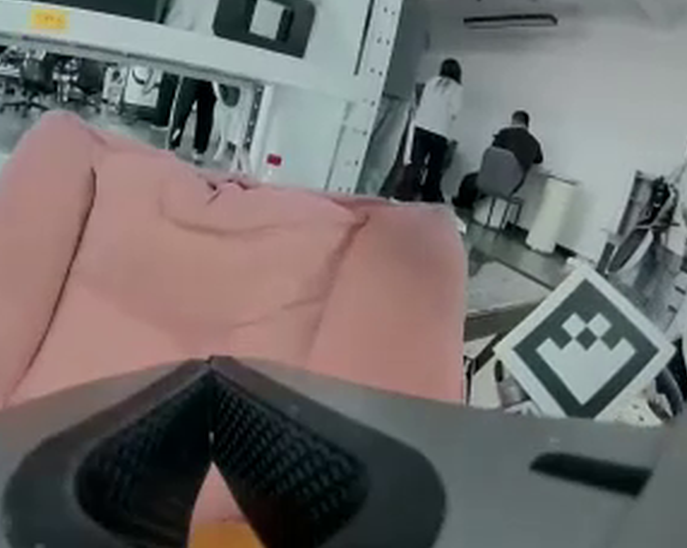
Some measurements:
**Question:** Which is closer: point (472, 104), point (414, 231)?
**Answer:** point (414, 231)

**Question:** Find the depth of the pillow at (231, 275). Give it in centimeters. Round it.
**Answer:** 44 centimetres

**Question:** Estimate the distance from the camera to point (116, 78). Give it in centimeters. Round it.
**Answer:** 336 centimetres

**Question:** So how far away from us is point (109, 344) in this picture? Give it in centimeters. Round it.
**Answer:** 42 centimetres

